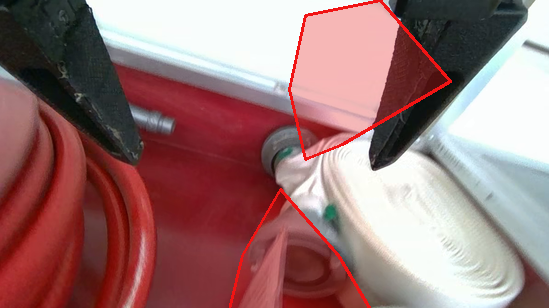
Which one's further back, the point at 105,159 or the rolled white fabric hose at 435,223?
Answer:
The rolled white fabric hose at 435,223.
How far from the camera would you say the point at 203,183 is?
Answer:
483 millimetres.
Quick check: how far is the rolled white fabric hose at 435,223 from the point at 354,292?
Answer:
121 millimetres.
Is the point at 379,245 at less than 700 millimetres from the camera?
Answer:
Yes.
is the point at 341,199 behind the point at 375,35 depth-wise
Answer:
No.
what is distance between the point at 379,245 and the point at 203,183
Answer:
294 millimetres.
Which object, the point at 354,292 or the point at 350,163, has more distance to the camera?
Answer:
The point at 350,163.
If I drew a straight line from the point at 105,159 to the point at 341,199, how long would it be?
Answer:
247 millimetres.
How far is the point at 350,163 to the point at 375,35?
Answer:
181 millimetres.
